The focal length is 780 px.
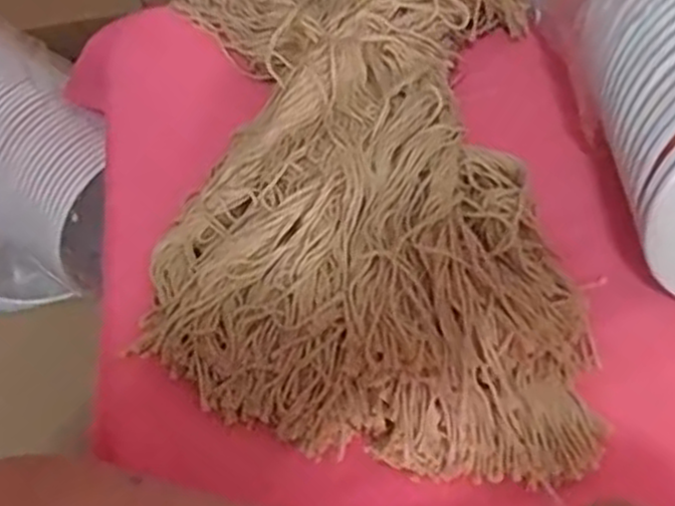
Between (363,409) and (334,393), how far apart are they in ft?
0.051

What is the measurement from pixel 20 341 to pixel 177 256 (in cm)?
49.1

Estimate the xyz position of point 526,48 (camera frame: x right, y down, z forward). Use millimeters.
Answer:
(129, -141, 554)

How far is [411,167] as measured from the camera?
394 mm

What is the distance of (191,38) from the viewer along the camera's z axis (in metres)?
0.567

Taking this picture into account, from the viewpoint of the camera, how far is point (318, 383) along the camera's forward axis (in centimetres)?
36.4

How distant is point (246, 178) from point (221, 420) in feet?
0.432

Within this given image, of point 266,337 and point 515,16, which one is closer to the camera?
point 266,337

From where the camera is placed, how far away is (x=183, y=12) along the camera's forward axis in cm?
56.7

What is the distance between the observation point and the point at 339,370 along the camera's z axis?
0.364 meters

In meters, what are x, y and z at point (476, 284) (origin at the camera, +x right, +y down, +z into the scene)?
(0.063, 0.014, 0.370)

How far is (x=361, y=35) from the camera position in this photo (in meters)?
0.453

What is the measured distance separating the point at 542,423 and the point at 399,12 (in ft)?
0.805

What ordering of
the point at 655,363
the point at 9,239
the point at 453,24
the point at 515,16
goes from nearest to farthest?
1. the point at 655,363
2. the point at 453,24
3. the point at 515,16
4. the point at 9,239

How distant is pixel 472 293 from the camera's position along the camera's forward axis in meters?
0.368

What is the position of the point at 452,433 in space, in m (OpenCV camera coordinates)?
(0.051, 0.081, 0.361)

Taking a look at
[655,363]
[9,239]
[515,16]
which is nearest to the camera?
[655,363]

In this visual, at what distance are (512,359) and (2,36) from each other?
2.221ft

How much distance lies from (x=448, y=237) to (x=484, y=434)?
3.57 inches

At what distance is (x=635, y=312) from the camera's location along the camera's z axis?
1.392ft

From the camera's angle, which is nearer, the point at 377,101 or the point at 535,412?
the point at 535,412

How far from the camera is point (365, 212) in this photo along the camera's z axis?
1.273 feet

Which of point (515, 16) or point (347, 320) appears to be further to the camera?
point (515, 16)
